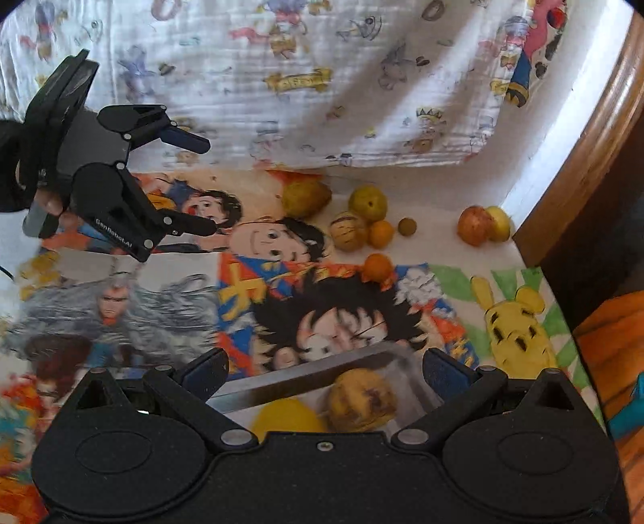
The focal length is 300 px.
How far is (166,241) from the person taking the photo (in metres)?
0.31

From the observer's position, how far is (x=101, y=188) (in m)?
0.16

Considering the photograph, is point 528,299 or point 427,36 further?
point 528,299

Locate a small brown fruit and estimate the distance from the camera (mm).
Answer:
[406,226], 412 mm

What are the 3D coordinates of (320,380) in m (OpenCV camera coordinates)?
(-0.004, 0.085, 0.246)

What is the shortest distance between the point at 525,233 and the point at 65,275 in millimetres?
683

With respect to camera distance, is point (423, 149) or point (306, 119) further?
point (423, 149)

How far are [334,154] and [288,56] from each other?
0.15 metres

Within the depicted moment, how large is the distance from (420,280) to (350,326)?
0.12m

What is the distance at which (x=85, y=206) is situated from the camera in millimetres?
151

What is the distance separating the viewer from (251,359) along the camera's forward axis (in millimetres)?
249

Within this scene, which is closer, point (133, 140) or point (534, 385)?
point (534, 385)

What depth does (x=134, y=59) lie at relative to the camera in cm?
20.9

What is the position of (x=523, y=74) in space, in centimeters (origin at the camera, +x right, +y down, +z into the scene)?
(29.8, -30.6, 30.2)

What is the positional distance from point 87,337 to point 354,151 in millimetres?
370

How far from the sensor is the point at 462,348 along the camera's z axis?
299 millimetres

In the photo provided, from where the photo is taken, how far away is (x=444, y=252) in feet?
1.40

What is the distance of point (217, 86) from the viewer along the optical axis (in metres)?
0.26
